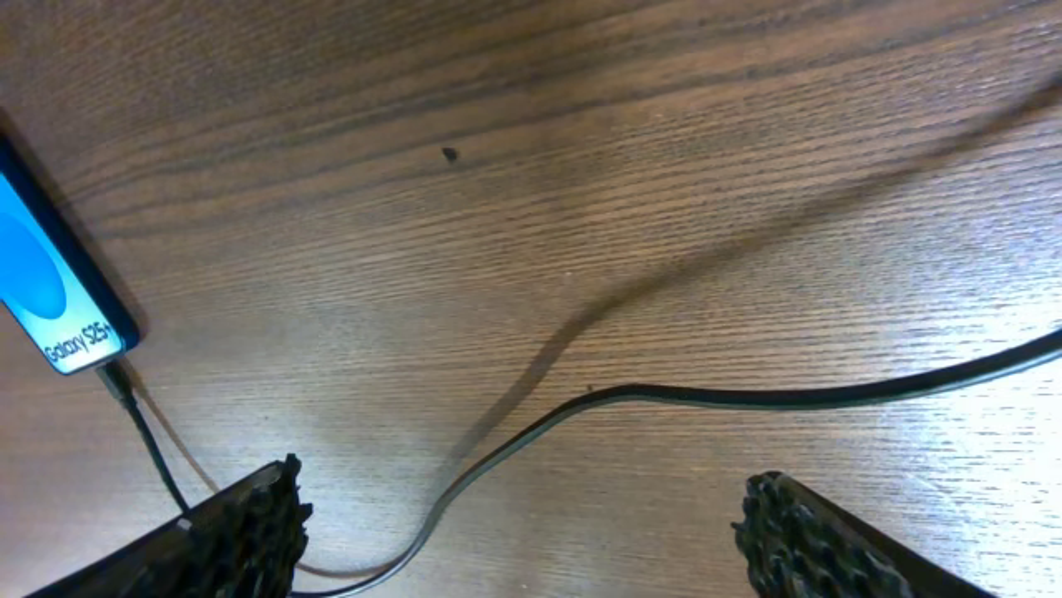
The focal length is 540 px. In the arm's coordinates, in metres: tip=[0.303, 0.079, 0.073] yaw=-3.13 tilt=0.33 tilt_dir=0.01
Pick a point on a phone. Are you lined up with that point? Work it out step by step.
Phone: pixel (68, 309)
Where the gripper would land: (614, 306)
Gap right in the image ≈ -0.253 m
Gap up in the image ≈ -0.039 m
Image right, in the arm's axes = (cos(yaw), sin(yaw)) = (cos(-3.13), sin(-3.13)) = (-1.000, -0.012)
Image up, in the arm's axes = (-sin(yaw), cos(yaw)) = (0.012, -1.000)
Move = gap right · image right + gap up · image up = -0.253 · (-1.000, -0.012) + (-0.039) · (0.012, -1.000) = (0.253, 0.042) m
Goal = tip + move = (0.303, 0.079) + (0.253, 0.042) = (0.556, 0.121) m
Length of the move = √(0.253² + 0.042²) = 0.256 m
Lined up (within 0.02 m)? 0.256 ≥ 0.02, so no
